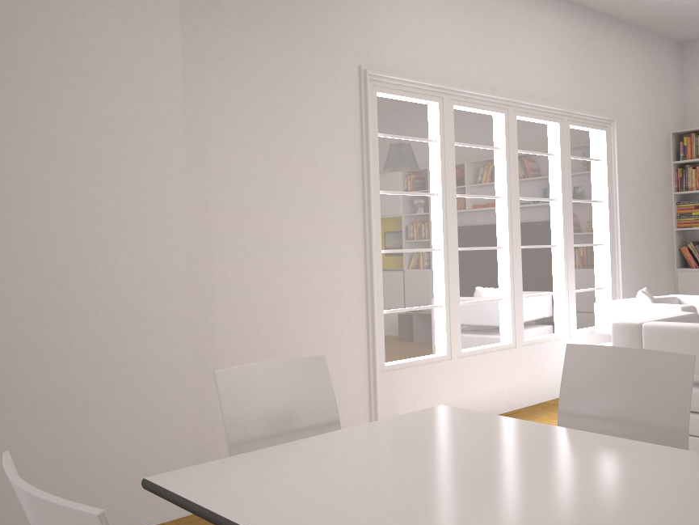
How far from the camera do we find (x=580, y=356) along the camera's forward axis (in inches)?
108

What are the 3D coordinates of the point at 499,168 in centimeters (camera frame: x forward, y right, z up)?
(579, 121, 76)

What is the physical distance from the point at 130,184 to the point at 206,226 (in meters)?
0.59

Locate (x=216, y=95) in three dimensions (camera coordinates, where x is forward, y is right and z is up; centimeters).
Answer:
(396, -74, 93)

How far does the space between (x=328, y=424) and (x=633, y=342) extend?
2306 millimetres

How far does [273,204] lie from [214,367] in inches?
39.7

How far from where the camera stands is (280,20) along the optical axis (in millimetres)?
4263

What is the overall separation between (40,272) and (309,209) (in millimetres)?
1730

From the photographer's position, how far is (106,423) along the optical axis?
334 cm

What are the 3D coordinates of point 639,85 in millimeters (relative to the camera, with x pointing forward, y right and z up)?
(7300, 2936, 1793)

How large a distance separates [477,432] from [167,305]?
1849 mm

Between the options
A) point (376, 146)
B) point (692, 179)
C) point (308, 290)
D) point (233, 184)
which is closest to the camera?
point (233, 184)

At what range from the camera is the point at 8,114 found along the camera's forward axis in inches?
120

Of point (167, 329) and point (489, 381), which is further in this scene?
point (489, 381)

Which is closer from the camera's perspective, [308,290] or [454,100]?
[308,290]

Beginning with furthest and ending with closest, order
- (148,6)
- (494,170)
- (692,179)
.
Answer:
(692,179) → (494,170) → (148,6)

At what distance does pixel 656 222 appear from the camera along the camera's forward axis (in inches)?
295

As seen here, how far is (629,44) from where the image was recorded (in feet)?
23.5

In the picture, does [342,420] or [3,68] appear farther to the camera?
[342,420]

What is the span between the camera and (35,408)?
123 inches

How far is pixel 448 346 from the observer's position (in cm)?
527

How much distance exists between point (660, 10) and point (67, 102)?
19.1 feet

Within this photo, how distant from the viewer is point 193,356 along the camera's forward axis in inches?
152
